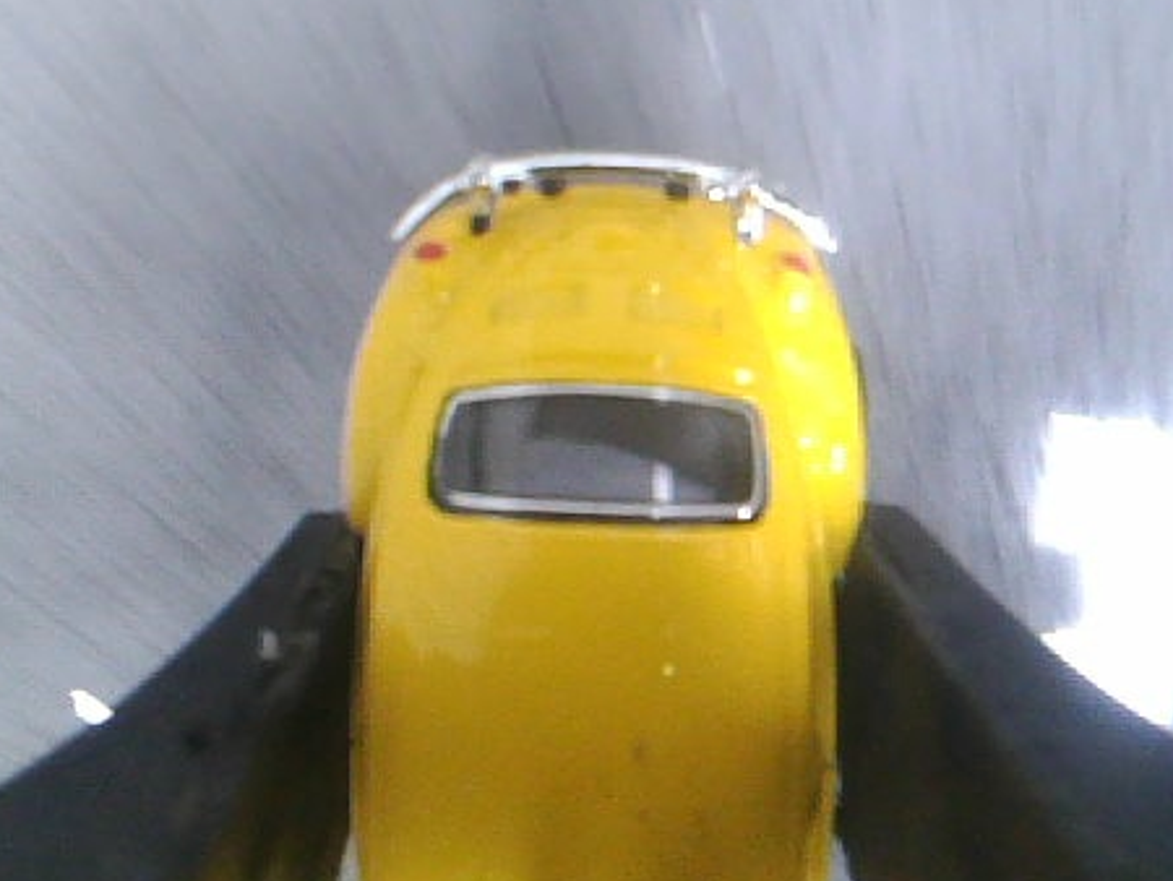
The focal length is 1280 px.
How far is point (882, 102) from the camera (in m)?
0.21
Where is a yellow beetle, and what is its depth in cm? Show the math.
Pixel: (606, 457)
Edges: (366, 566), (838, 566)
Size in the image = 838 - 366 = 472 px
Physical size ≈ 3.7 cm
Depth = focal length · physical size / size in the image = 1280 · 3.7 / 472 = 10.0 cm
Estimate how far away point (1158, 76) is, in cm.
20.1
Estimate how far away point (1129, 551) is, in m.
0.20
